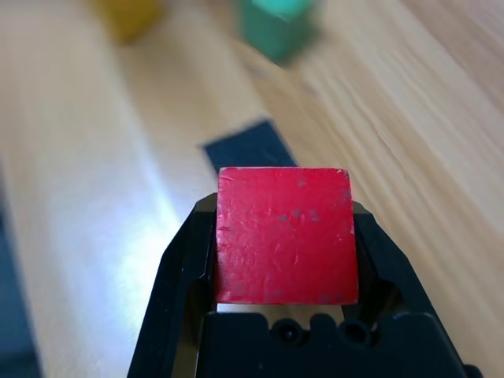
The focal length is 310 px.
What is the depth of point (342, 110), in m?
0.202
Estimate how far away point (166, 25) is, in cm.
23.7
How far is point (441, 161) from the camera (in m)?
0.184
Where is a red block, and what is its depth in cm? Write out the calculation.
Location: (286, 235)
Endpoints: (216, 235), (354, 235)
Apparent size = 354 − 216 = 138 px
Real size ≈ 4.3 cm
Depth = focal length × real size / apparent size = 310 × 4.3 / 138 = 9.7 cm
